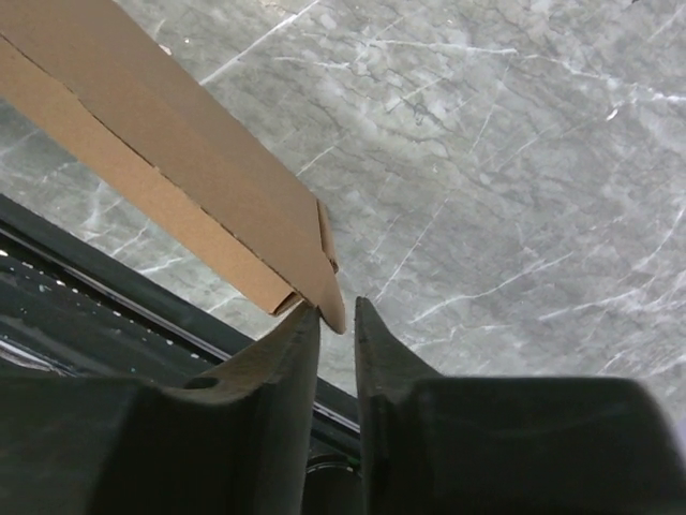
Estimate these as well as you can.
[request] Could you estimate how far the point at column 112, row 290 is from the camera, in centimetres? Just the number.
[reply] 29.6
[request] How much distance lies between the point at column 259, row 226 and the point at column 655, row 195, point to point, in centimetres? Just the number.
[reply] 30.2
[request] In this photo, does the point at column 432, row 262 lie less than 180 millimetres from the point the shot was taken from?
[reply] Nope.
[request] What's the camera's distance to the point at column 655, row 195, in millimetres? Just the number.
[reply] 306
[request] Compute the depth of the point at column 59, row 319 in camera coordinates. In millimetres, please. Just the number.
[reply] 294
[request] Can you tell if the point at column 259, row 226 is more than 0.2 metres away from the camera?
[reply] Nope.
